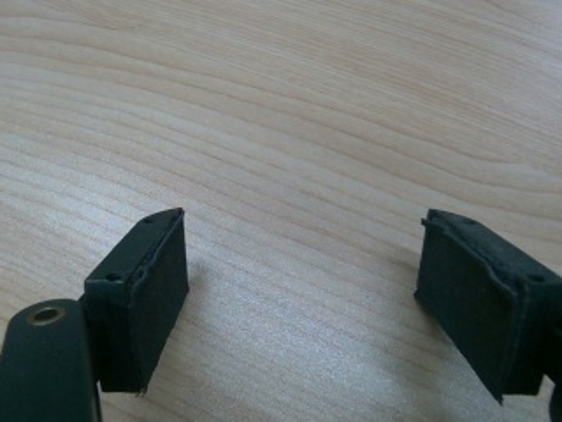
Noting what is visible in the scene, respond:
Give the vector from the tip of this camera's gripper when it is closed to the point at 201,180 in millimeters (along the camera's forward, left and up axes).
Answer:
(10, 31, 16)

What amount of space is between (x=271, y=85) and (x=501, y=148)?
8.4cm

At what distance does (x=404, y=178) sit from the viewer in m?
0.12

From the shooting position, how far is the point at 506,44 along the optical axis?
0.520 feet

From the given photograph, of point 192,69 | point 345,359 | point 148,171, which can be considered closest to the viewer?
point 345,359

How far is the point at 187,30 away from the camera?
0.527 feet

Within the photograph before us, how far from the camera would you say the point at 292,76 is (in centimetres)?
14.7

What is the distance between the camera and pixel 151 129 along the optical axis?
0.13 m

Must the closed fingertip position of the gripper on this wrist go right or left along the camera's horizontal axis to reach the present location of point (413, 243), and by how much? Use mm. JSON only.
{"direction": "right", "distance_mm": 33}

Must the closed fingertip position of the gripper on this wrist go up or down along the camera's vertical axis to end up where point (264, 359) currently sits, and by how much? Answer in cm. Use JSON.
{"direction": "down", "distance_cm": 3.1}

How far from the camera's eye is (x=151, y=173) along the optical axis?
123 mm

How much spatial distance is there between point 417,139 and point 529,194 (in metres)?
0.04

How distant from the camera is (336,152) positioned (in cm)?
12.9

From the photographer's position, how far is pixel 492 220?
0.383 ft

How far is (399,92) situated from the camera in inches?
5.66

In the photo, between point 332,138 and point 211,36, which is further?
point 211,36

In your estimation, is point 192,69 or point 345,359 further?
point 192,69

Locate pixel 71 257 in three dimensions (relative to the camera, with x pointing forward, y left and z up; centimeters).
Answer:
(10.8, 6.1, -1.3)

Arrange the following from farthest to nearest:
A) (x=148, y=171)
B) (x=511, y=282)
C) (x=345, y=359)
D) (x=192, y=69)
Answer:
(x=192, y=69)
(x=148, y=171)
(x=345, y=359)
(x=511, y=282)

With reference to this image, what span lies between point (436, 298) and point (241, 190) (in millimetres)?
64

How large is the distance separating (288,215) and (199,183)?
31 mm

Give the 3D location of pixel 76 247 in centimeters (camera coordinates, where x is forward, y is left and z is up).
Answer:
(11.0, 6.0, -1.1)

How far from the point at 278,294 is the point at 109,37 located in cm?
13.1

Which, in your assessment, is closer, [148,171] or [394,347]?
[394,347]

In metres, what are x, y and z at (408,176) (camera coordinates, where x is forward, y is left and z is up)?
(0.124, -0.041, 0.011)

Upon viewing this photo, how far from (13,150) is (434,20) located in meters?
0.17

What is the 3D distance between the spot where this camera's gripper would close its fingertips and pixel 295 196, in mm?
13
